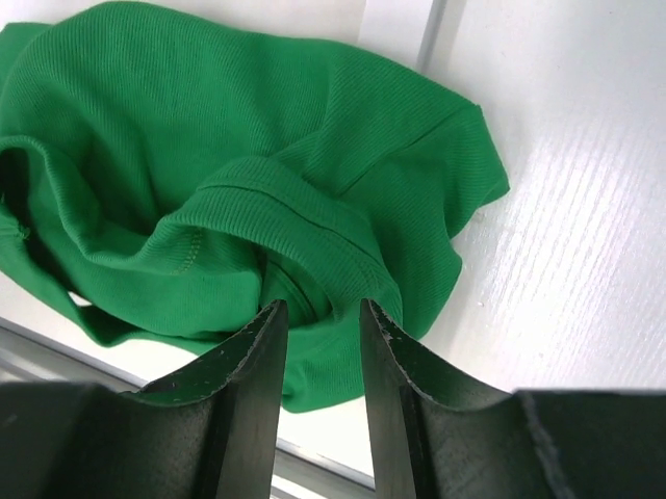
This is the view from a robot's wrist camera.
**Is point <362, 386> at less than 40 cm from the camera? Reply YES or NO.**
YES

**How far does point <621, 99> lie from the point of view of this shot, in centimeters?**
17.2 cm

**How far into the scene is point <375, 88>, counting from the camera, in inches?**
6.4 in

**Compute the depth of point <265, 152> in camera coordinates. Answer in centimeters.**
19.0 cm

